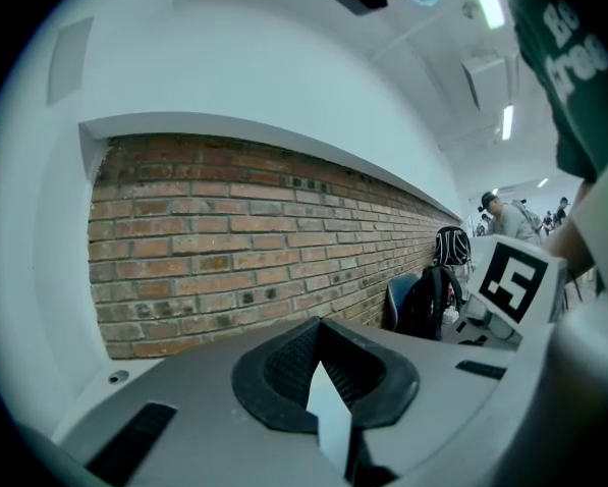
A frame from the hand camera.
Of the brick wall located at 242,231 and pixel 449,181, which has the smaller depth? the brick wall located at 242,231
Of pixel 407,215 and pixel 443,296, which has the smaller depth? pixel 443,296
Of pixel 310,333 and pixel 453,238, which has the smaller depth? pixel 310,333
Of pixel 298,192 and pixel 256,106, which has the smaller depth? pixel 256,106
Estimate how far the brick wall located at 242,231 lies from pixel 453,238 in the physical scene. 1697 millimetres
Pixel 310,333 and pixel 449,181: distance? 3239 millimetres
